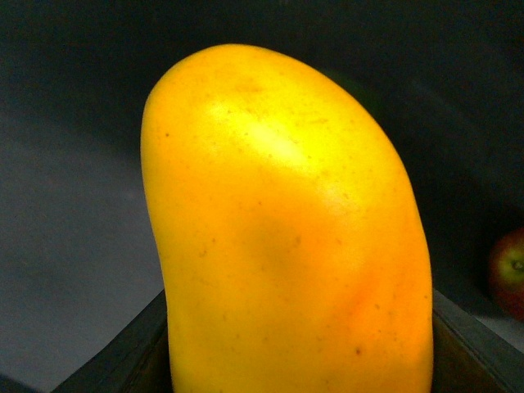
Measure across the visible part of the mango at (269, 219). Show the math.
Physical size ~ 5.9 cm
Endpoints: (151, 222), (418, 216)
Size in the image = sqrt((418 - 151)**2 + (222 - 216)**2) = 267 px
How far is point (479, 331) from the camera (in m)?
0.070
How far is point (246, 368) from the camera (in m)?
0.061
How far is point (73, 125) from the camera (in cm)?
28.8
